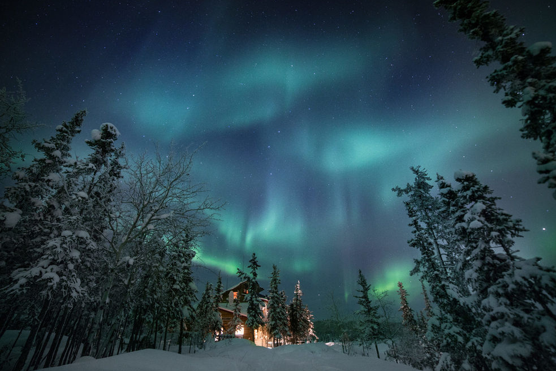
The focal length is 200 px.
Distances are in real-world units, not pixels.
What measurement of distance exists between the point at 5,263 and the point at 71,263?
312 inches

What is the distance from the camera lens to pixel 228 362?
38.4 ft

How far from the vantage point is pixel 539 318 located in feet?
27.8

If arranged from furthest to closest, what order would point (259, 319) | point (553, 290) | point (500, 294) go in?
point (259, 319)
point (500, 294)
point (553, 290)

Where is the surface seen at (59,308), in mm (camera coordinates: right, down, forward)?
(-14961, 8416, 13900)

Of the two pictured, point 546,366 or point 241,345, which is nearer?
point 546,366

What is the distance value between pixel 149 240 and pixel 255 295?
2776cm

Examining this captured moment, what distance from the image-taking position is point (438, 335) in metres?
14.4

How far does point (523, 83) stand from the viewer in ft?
25.1

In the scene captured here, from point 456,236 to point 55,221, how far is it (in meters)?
26.5

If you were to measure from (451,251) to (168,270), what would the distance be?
80.9ft

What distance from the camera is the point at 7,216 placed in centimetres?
1281

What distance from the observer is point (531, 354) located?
840 centimetres

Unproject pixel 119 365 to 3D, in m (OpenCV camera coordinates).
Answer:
(-5.09, 5.75, 6.51)

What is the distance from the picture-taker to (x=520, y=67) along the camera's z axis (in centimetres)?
763

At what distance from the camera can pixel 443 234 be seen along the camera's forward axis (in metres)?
17.2

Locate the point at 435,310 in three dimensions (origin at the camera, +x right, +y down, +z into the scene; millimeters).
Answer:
(11741, 9299, 15126)

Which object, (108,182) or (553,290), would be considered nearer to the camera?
(553,290)

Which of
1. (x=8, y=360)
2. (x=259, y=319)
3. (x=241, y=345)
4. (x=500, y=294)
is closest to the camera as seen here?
(x=500, y=294)

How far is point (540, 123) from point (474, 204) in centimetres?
564

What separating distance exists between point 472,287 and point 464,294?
639 cm

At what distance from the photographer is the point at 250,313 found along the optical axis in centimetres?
3380

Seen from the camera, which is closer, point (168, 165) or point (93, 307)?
point (168, 165)
